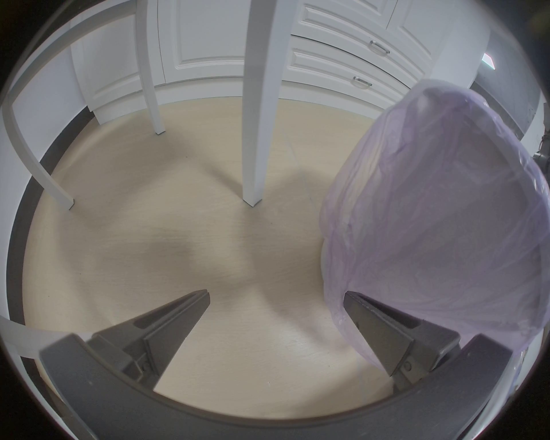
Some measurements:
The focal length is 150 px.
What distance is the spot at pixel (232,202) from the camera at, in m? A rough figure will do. About 0.25 m.
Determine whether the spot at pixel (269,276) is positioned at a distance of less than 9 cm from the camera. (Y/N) N.
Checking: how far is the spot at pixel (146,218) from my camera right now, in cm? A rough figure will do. About 21 cm.
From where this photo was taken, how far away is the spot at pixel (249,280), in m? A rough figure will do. About 0.20 m.
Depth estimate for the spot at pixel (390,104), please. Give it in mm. About 533 mm.
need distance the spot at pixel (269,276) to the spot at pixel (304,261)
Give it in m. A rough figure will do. About 0.06 m.
